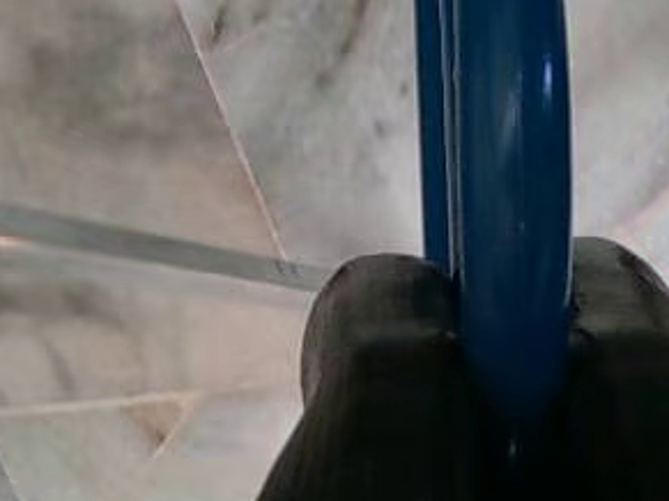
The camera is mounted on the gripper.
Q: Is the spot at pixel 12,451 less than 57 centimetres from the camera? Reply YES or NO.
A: NO.
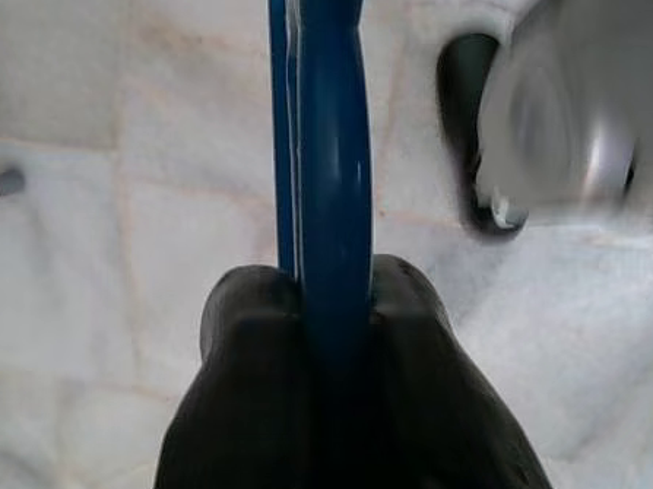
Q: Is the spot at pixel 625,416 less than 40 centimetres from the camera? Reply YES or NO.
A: NO.
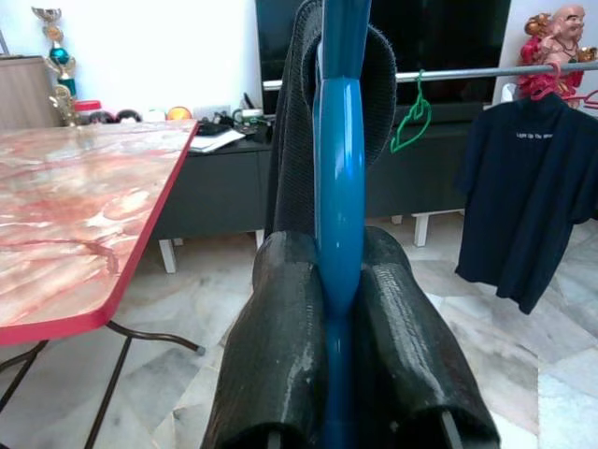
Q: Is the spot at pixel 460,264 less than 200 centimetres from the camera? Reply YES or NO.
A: YES.
